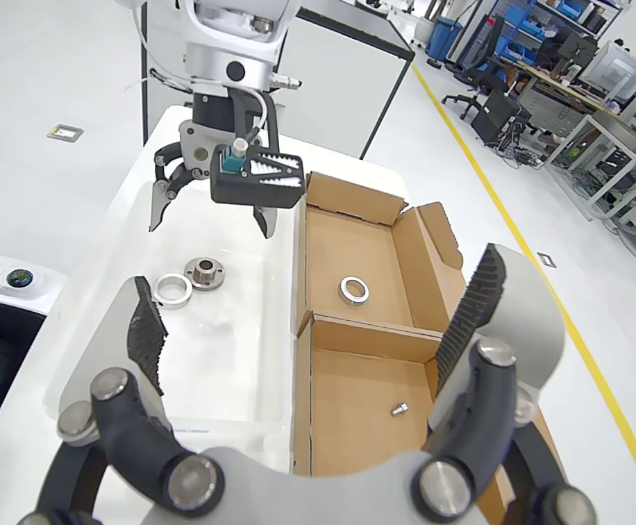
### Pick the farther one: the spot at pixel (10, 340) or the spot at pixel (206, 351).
spot at pixel (10, 340)

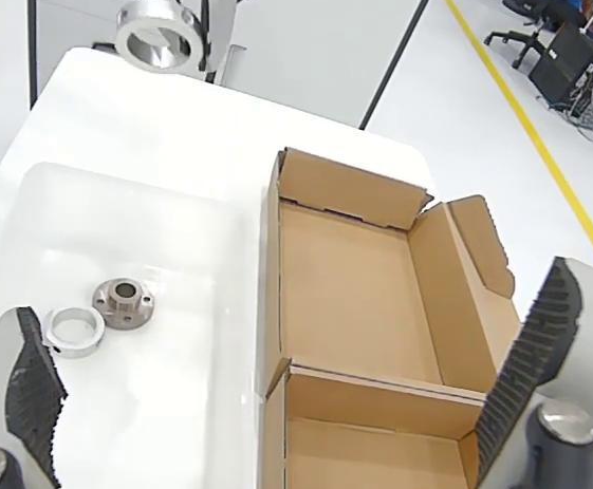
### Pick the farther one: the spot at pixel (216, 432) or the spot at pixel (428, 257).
spot at pixel (428, 257)

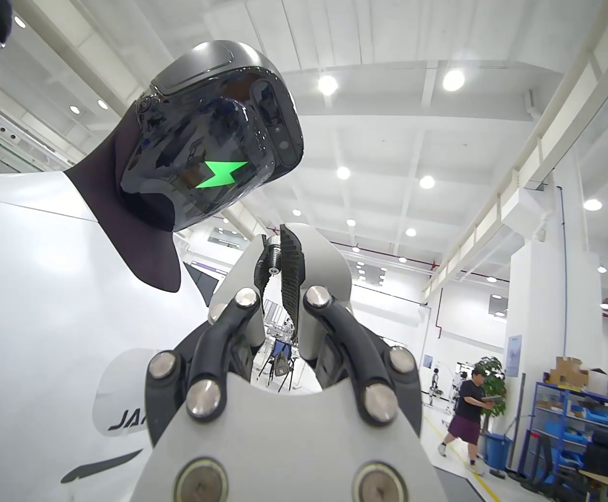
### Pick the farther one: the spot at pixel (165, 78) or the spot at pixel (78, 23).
spot at pixel (78, 23)

